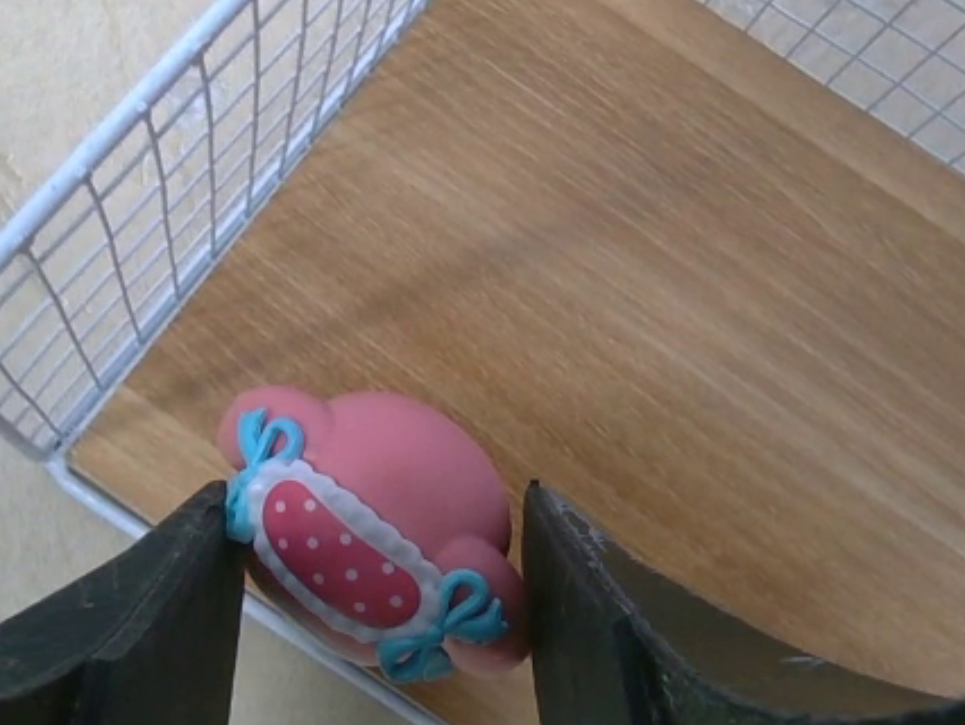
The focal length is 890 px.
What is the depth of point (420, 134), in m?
0.211
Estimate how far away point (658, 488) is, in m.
0.197
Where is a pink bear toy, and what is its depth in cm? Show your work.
Pixel: (368, 504)
Endpoints: (357, 395), (389, 678)
Apparent size = sqrt((389 - 357)^2 + (678 - 395)^2) = 285 px
Real size: about 4.1 cm
Depth = focal length * real size / apparent size = 890 * 4.1 / 285 = 12.8 cm
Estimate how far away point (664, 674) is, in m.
0.073
